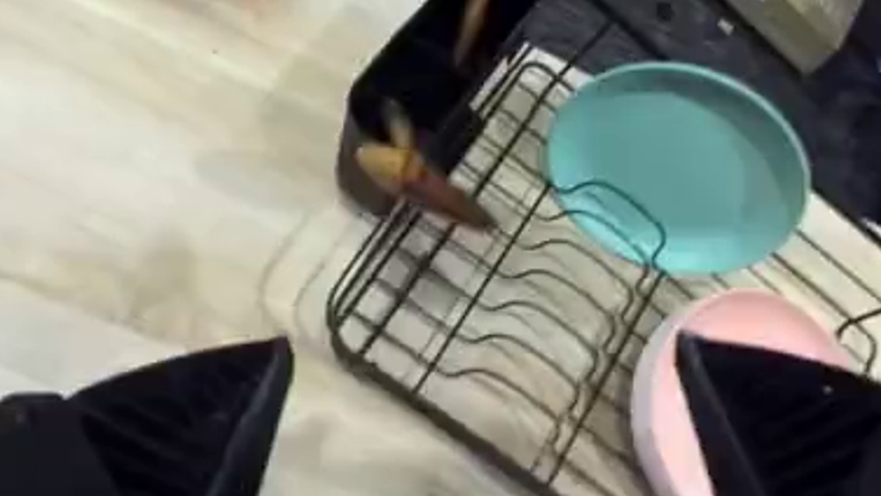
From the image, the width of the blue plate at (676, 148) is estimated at 17.1 centimetres.
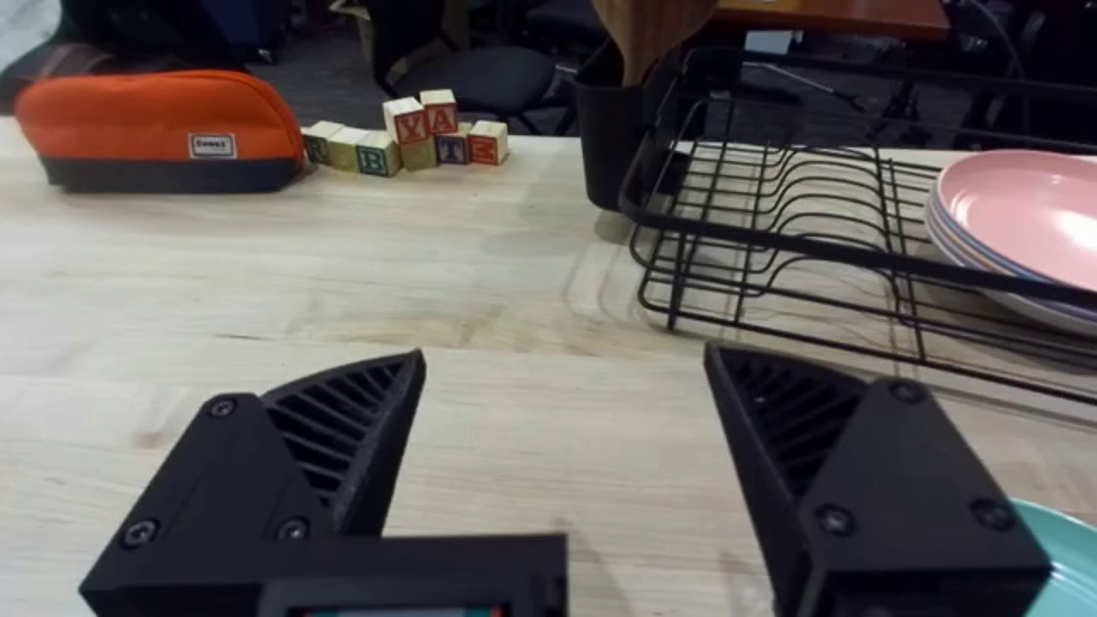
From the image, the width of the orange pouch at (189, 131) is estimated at 9.9 centimetres.
